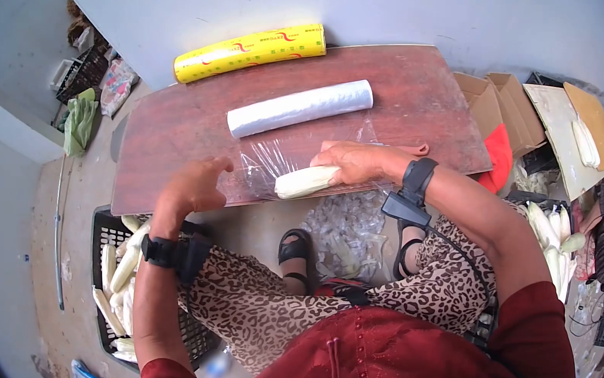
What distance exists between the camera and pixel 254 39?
0.48 meters

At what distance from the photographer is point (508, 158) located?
0.42 meters

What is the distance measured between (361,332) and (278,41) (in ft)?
1.97

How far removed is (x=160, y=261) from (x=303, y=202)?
54.6 cm

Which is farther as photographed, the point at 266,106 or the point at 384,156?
the point at 266,106

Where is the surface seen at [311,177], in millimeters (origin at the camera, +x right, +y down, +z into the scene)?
(17, -21, 410)

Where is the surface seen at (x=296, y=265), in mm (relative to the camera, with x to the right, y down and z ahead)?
(-17, 210, 625)

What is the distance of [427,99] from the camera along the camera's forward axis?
0.47 m

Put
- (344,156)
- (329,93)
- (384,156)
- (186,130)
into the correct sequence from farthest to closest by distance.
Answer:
(186,130), (329,93), (344,156), (384,156)

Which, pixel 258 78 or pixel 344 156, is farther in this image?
pixel 258 78

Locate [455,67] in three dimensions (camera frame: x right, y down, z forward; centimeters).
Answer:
(52.7, -41.4, 60.3)

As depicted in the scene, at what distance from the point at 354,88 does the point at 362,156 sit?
184mm

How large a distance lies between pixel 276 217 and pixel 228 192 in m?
0.29

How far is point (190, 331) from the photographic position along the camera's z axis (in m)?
0.53

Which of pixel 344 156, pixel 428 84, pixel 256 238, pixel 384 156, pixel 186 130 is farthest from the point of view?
pixel 256 238

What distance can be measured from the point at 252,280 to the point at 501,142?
0.67 meters

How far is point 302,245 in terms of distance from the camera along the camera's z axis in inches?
26.99

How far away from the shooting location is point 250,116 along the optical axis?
0.45 meters

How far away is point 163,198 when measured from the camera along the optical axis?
263 mm

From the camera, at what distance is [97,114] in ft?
3.32

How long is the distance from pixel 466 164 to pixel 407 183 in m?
0.26

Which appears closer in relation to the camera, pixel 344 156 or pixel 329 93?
pixel 344 156

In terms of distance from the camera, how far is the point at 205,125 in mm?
531
